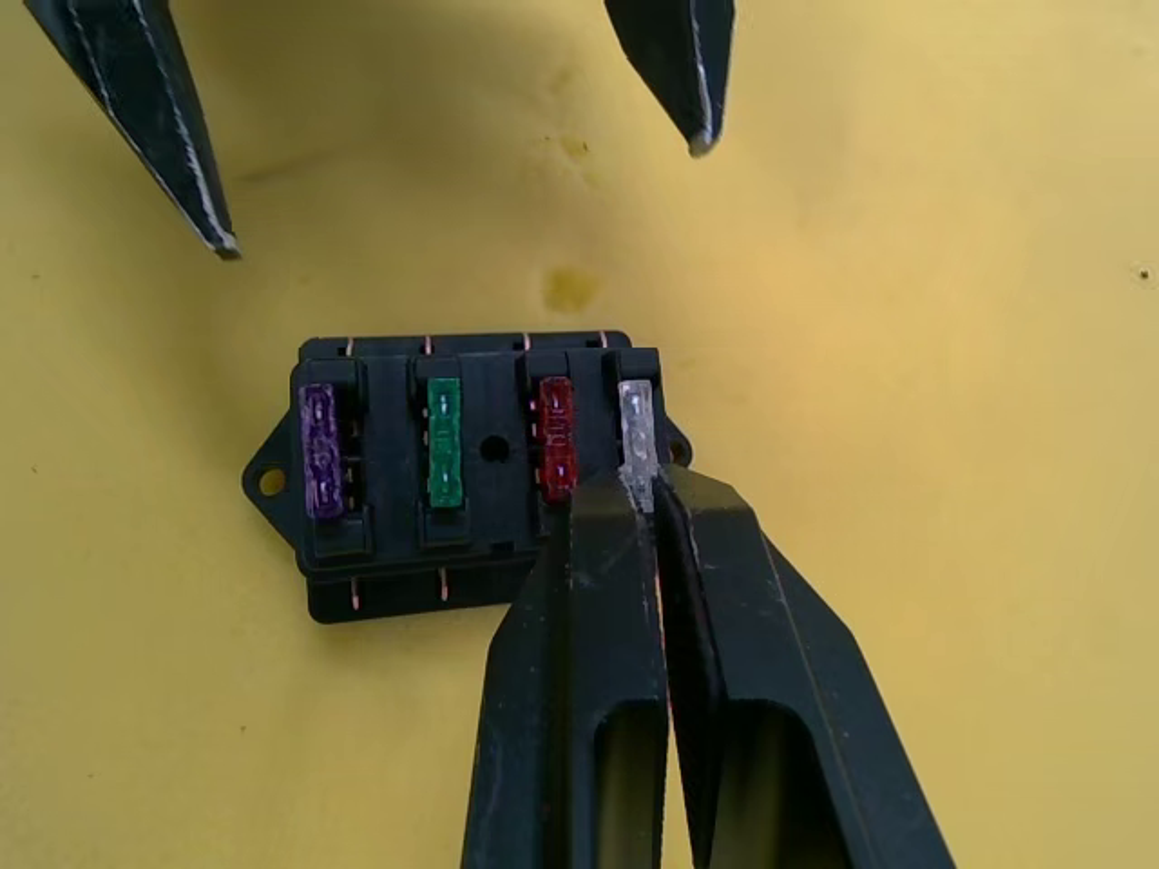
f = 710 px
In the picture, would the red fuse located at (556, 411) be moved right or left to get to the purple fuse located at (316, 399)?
left
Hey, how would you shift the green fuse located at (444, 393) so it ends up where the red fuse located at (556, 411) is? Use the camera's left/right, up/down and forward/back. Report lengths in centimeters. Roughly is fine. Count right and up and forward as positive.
+2, +0, +0
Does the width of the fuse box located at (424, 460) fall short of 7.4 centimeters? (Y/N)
Y
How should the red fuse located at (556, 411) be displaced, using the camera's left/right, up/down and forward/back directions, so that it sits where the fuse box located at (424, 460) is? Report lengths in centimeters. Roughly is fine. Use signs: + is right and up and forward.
-2, -1, +0
